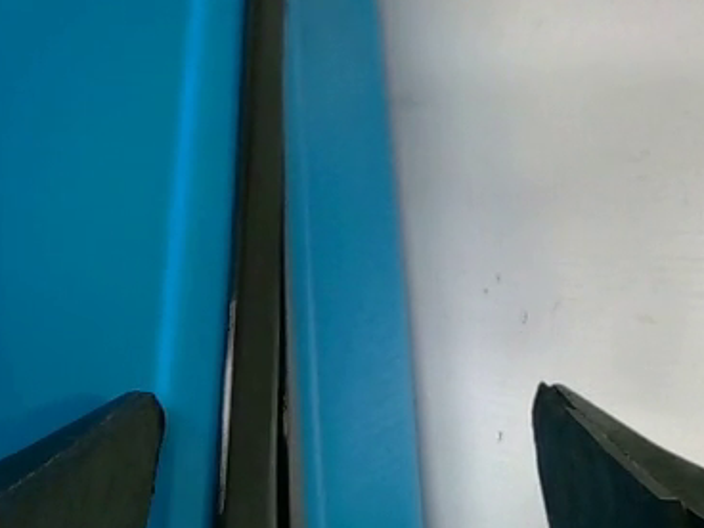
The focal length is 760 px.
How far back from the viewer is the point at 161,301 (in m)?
0.15

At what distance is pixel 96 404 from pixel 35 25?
0.08 m

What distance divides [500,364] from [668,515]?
0.20 m

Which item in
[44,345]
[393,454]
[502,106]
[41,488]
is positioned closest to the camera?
[41,488]

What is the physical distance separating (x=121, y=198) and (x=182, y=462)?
5.6 centimetres

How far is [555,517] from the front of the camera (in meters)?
0.13

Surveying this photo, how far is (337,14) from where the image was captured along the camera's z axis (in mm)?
277

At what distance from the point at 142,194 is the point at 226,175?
0.02 meters

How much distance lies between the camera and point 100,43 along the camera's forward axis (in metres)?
0.17

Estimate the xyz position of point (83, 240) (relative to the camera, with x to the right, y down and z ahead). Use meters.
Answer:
(-0.055, -0.005, 0.156)

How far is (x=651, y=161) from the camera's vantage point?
264 mm

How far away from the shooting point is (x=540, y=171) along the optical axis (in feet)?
0.94

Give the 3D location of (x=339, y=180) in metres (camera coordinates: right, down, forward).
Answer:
(-0.004, -0.028, 0.256)

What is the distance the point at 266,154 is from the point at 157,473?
7.3 centimetres

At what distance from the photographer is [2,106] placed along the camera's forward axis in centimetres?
16.3

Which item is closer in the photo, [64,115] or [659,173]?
[64,115]

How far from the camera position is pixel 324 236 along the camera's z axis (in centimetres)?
23.7

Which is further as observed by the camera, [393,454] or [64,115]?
[393,454]

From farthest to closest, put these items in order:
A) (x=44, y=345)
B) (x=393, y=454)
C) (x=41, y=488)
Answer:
(x=393, y=454)
(x=44, y=345)
(x=41, y=488)

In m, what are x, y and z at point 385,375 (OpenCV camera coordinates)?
(0.012, 0.039, 0.262)

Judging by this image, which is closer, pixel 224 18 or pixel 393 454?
pixel 224 18

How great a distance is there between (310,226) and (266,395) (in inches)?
3.15

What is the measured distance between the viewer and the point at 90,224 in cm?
15.7
